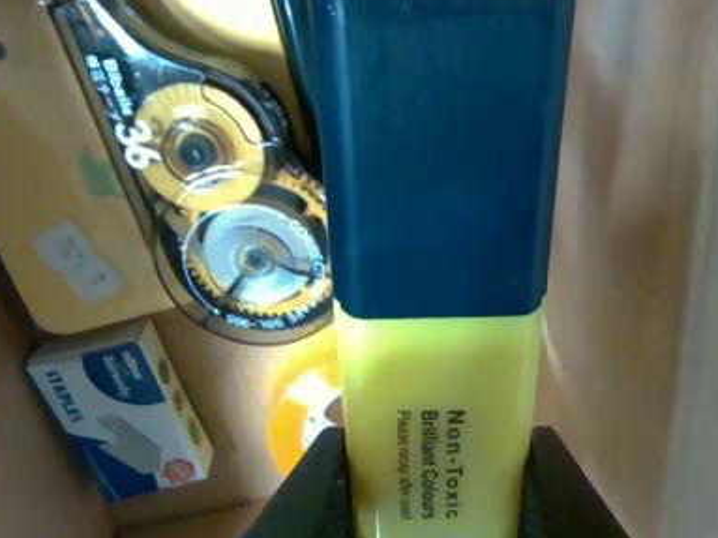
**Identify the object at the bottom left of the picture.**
a box of staples

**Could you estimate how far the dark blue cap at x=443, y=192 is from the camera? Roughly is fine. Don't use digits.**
Six centimetres

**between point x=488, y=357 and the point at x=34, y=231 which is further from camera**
The point at x=34, y=231

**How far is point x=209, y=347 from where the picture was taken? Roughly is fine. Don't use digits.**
Nineteen centimetres

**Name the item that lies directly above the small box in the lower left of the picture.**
a yellowish-tan flat object

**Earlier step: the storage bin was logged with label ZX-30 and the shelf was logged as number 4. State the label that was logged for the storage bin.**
The storage bin was logged with label ZX-30.

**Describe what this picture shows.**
A gripper holds a yellow marker-like item with a dark blue cap over a container of stationery, including a correction tape and a box of staples.

